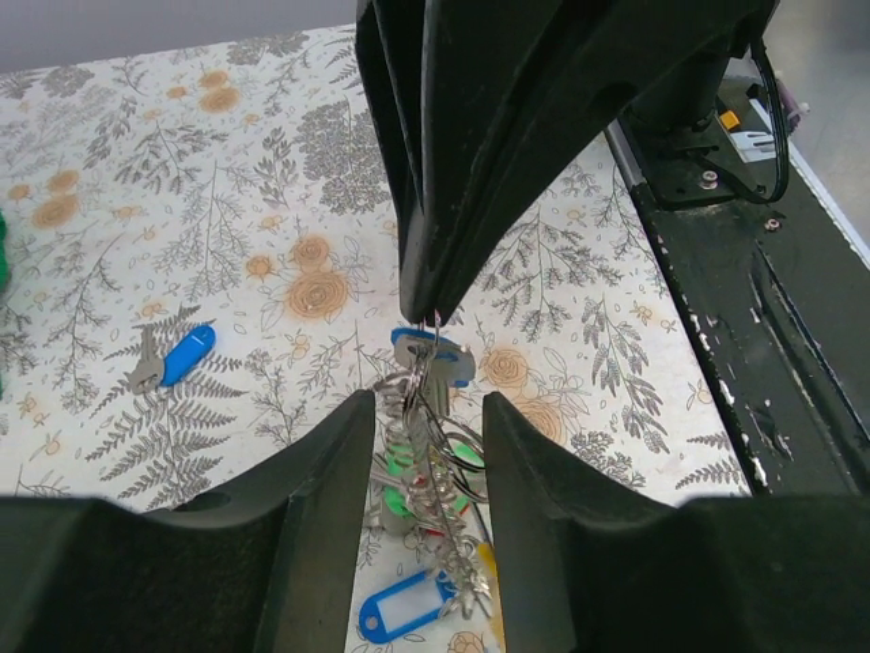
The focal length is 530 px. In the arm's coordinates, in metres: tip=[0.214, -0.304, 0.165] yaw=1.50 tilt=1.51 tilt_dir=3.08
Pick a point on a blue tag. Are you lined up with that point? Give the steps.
Blue tag: at (405, 606)
Spot straight below the gripper: (427, 411)
Offset right in the picture ≈ -0.028 m
Offset up in the picture ≈ -0.028 m
Picture right, in the arm's axes = (cos(yaw), sin(yaw)) = (cos(1.50), sin(1.50)) = (0.071, 0.997)
Picture up, in the arm's axes = (-sin(yaw), cos(yaw)) = (-0.997, 0.071)
Move = offset right × picture right + offset up × picture up = -0.028 × (0.071, 0.997) + (-0.028) × (-0.997, 0.071) = (0.026, -0.030) m
Goal = tip + move = (0.214, -0.304) + (0.026, -0.030) = (0.240, -0.334) m
Length of the move = √(0.026² + (-0.030)²) = 0.040 m
Lined up (within 0.02 m)? 0.040 ≥ 0.02, so no
